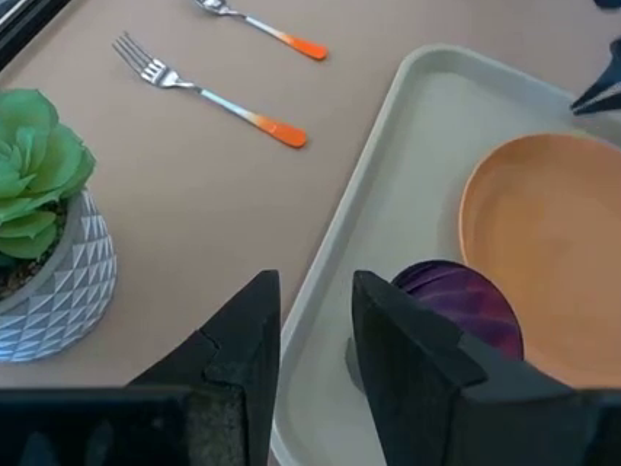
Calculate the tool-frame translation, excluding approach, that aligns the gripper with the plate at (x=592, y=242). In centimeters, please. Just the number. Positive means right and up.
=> 28.3, -12.2
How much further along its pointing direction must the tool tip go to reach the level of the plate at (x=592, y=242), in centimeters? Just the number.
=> 30.1
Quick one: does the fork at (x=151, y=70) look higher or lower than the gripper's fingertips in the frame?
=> higher
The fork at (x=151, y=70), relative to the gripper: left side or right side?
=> left
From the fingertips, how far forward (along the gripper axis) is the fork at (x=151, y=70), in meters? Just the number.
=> 0.392
